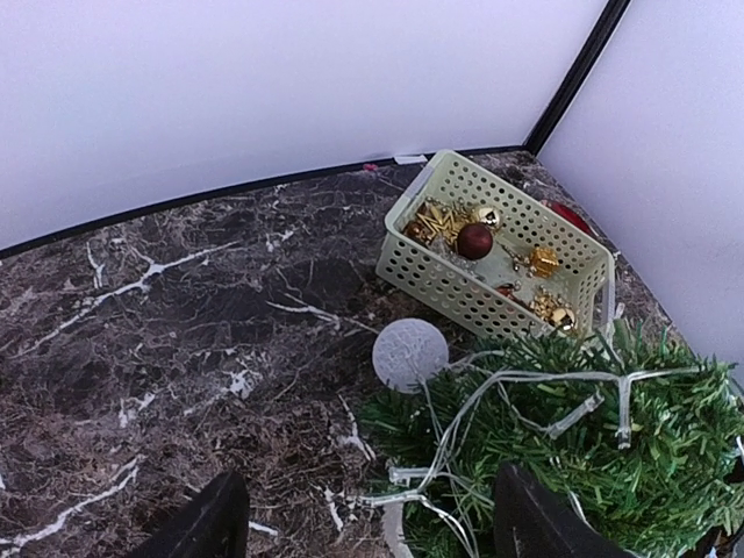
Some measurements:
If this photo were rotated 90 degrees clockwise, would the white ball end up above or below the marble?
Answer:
below
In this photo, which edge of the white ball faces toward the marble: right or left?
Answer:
left
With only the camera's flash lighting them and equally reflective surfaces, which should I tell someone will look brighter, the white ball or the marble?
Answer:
the white ball
